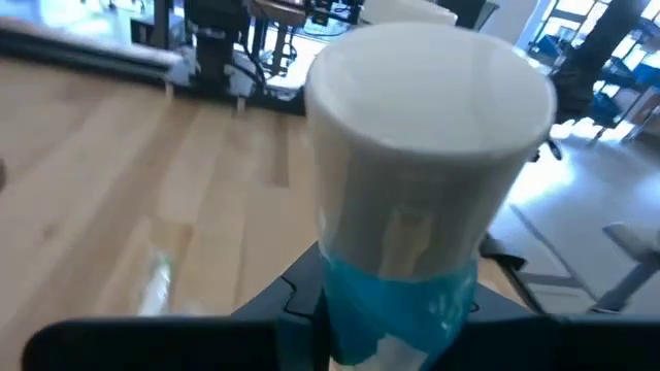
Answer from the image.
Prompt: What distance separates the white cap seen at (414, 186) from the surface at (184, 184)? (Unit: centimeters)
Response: 33.8

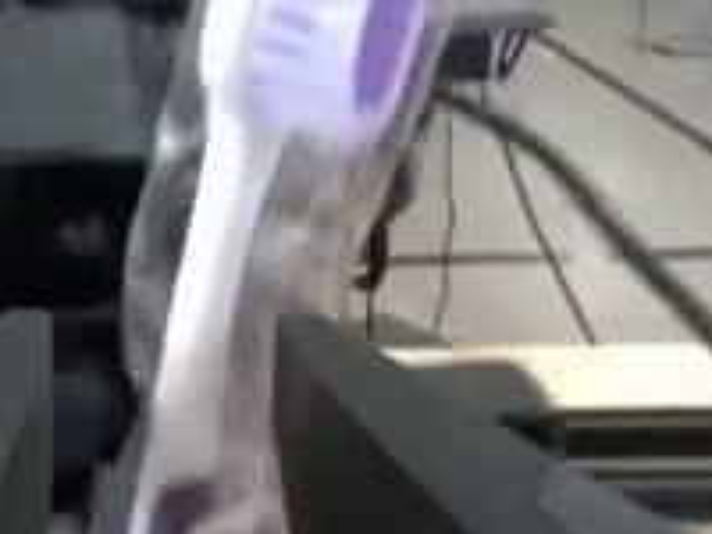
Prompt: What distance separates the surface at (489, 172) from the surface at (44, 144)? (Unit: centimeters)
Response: 348.3

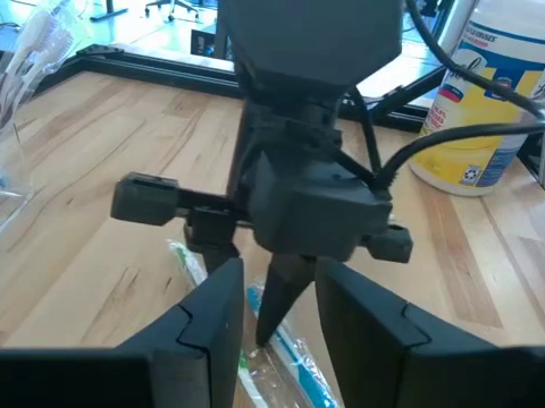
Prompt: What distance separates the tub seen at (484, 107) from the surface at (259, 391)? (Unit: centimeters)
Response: 35.7

